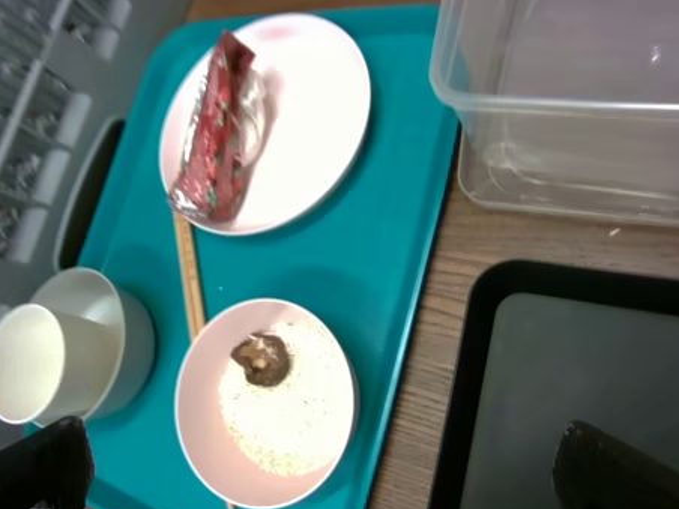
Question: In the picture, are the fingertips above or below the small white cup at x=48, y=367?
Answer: below

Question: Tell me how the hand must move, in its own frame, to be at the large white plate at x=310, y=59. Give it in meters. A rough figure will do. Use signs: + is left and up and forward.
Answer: (+0.01, +0.06, +0.35)

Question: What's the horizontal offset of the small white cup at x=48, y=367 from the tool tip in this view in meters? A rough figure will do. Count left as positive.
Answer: +0.17

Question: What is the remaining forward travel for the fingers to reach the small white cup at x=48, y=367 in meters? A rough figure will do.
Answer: 0.18

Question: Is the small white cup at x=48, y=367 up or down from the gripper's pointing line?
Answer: down

